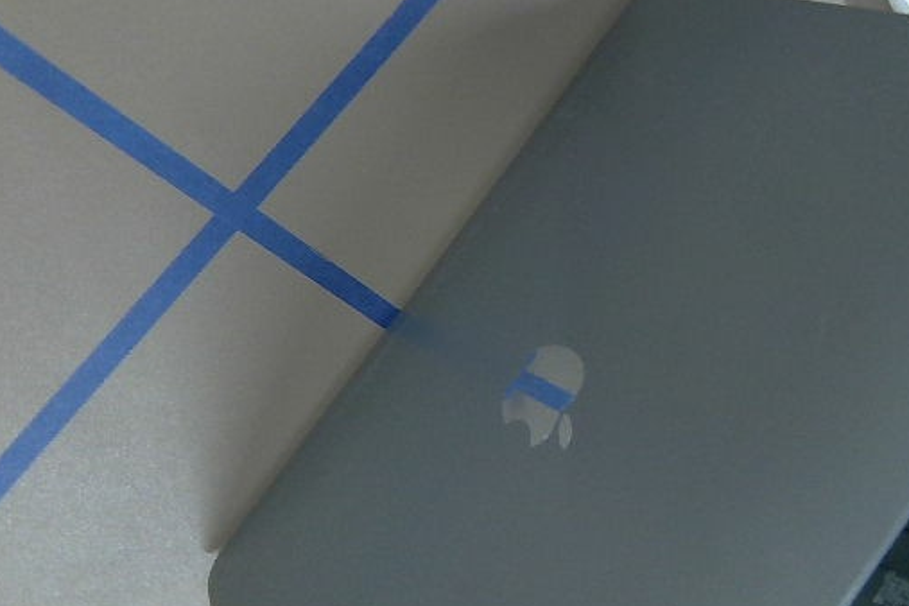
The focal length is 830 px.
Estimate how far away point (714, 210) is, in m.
0.255
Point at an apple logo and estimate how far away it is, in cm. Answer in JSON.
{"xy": [549, 384], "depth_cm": 26.2}
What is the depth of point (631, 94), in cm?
31.6
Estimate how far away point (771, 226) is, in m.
0.237
